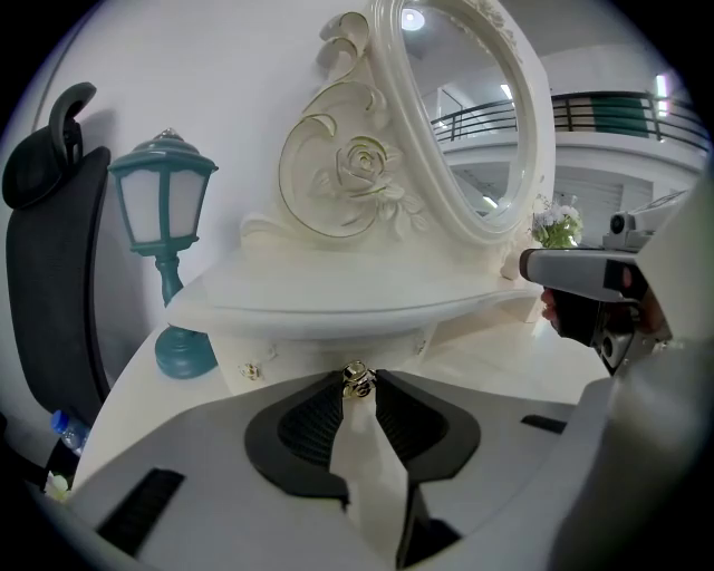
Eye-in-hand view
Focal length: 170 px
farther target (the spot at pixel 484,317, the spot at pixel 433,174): the spot at pixel 484,317
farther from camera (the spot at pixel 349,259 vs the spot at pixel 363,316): the spot at pixel 349,259
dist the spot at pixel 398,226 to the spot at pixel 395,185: 53 mm
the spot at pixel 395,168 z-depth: 181 mm
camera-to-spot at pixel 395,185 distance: 190 mm
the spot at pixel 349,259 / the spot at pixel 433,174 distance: 159 mm
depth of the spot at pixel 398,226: 214 mm
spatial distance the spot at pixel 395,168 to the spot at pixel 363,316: 196 mm
